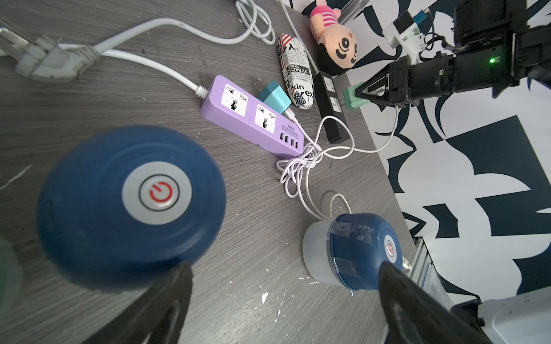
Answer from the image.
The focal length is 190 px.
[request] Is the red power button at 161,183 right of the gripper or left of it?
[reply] left
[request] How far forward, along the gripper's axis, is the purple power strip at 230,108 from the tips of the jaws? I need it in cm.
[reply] About 18.7cm along the axis.
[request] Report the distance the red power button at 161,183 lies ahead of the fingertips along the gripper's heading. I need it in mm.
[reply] Estimated 19mm.
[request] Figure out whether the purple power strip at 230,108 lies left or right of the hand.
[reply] Easy: left.
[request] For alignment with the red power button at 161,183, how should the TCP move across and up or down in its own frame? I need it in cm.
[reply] Move the gripper 5.9cm to the left and 3.8cm up.
